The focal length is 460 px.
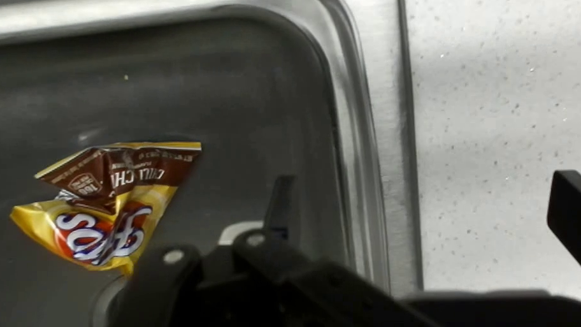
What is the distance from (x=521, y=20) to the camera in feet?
0.91

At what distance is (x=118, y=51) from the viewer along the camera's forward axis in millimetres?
376

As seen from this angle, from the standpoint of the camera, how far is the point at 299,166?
1.411 ft

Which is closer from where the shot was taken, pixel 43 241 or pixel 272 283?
pixel 272 283

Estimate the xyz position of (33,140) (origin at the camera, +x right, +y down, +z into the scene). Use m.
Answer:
(-0.206, -0.019, 0.397)

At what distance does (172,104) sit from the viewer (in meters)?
0.40

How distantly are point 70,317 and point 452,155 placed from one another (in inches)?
14.98

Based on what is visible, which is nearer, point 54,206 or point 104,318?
point 54,206

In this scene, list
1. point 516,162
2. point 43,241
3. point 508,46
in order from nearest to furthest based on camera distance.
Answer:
point 508,46 → point 516,162 → point 43,241

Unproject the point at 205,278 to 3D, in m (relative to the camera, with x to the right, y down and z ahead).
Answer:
(-0.020, 0.027, 0.113)

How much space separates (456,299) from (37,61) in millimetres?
379

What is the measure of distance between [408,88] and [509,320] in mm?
216

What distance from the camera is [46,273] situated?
1.457 feet

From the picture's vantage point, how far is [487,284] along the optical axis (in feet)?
1.15

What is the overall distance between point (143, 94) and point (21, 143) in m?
0.10

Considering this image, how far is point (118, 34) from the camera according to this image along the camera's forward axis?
370 mm

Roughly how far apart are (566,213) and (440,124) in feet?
0.52

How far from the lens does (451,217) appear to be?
1.064 feet

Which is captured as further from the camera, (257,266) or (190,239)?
(190,239)

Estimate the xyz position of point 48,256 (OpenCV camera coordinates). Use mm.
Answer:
(-211, 81, 438)

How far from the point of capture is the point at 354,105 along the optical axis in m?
0.28

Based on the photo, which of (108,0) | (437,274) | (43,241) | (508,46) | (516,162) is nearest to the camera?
(108,0)

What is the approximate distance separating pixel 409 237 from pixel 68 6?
9.80 inches
